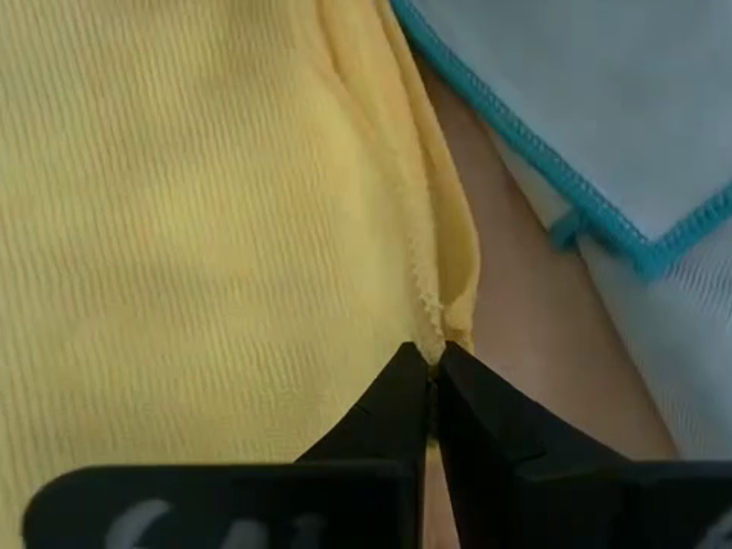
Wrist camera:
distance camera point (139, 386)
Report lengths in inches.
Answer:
4.6
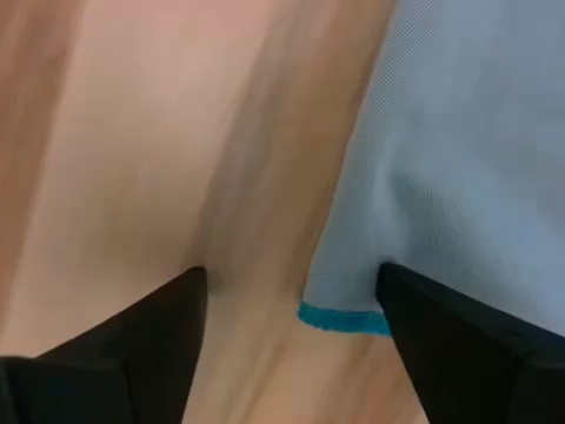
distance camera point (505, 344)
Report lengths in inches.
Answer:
2.5
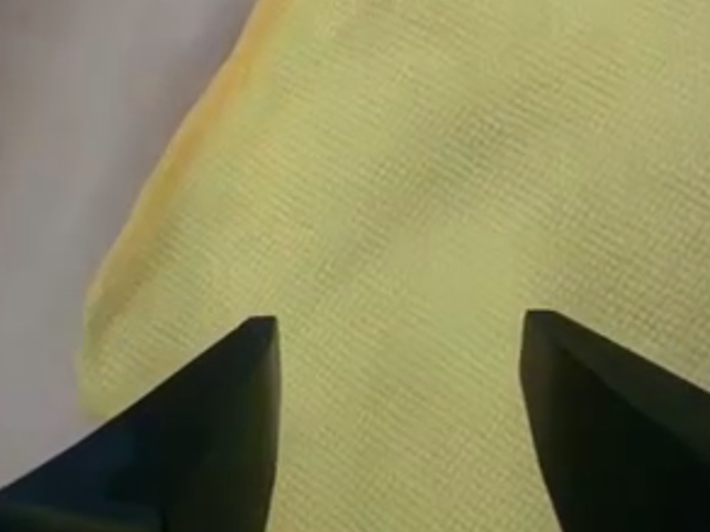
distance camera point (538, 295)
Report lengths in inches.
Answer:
6.3
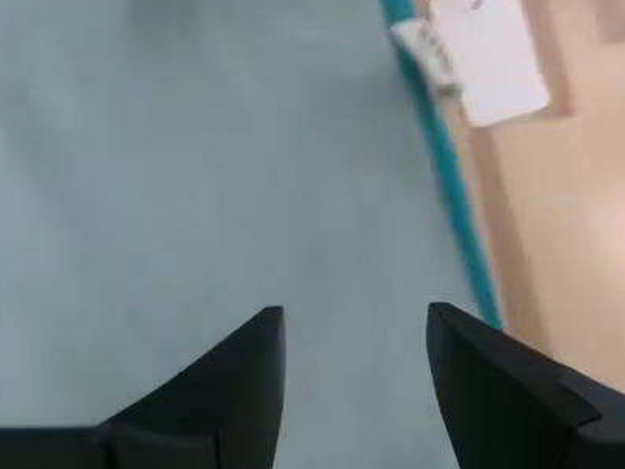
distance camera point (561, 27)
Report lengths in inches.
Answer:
7.4
